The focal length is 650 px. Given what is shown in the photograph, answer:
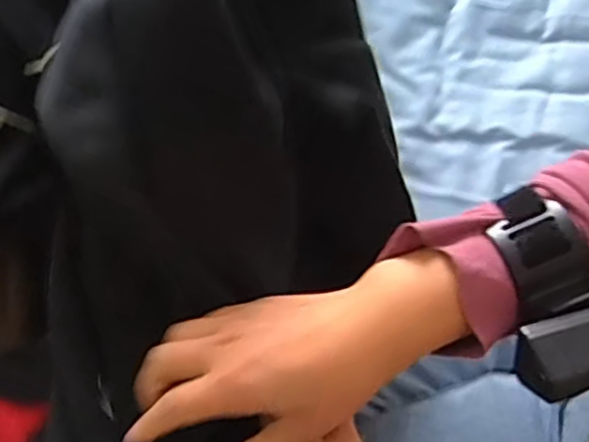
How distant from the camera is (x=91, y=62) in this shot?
380 mm

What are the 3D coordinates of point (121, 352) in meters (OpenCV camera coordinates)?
(-0.112, 0.085, 0.398)

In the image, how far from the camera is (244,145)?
40.3 centimetres

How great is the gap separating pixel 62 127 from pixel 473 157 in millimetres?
379

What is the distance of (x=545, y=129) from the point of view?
2.051ft

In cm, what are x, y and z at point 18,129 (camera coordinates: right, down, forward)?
(-20.5, -6.6, 46.5)

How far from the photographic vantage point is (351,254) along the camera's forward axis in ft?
1.43

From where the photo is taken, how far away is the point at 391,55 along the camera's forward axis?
0.66 m

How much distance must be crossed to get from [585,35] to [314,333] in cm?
51.8

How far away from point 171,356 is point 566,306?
0.650 feet

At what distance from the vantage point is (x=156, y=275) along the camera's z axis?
0.40m

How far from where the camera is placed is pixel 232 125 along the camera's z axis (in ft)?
1.30

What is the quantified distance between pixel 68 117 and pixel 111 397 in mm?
174

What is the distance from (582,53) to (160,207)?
1.579ft

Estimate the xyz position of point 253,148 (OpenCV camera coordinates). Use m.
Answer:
(-0.028, -0.043, 0.405)

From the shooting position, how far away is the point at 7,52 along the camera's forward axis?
474 millimetres

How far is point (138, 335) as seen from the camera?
0.40 m

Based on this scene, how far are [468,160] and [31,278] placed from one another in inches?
15.53
